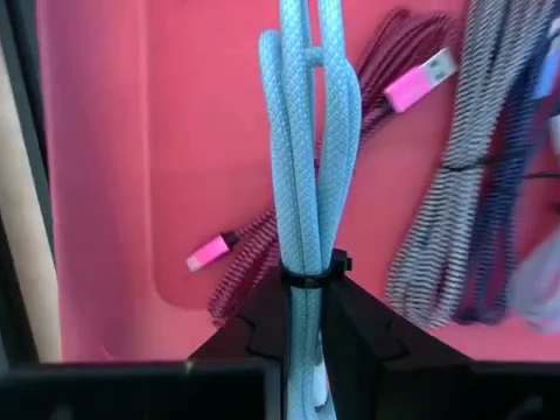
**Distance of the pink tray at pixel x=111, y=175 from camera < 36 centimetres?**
Yes

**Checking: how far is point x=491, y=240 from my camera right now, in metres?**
0.180 metres

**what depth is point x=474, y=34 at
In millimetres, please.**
173 millimetres

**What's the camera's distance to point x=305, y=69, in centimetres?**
8.7 centimetres

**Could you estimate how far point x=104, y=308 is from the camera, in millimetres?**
184 millimetres

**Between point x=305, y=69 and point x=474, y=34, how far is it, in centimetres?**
12.7 centimetres

